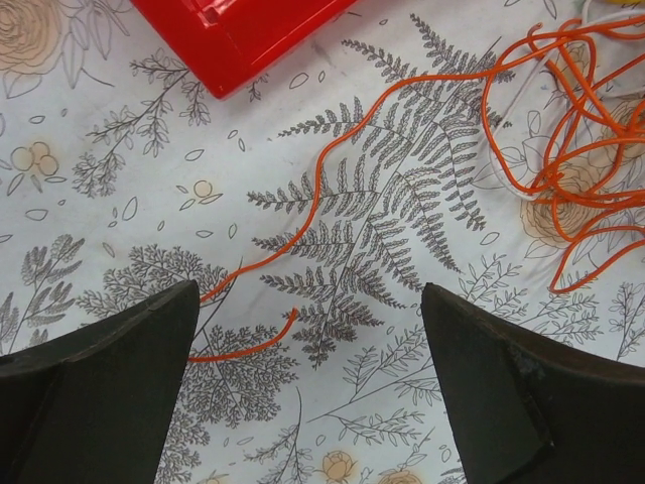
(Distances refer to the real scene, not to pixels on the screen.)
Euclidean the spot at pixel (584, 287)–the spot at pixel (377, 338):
10.4 cm
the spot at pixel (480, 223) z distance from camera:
17.8 cm
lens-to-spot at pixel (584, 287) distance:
19.0 cm
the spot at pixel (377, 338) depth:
19.1 cm
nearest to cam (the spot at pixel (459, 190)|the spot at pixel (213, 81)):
The spot at pixel (213, 81)
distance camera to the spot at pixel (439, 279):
18.4 cm
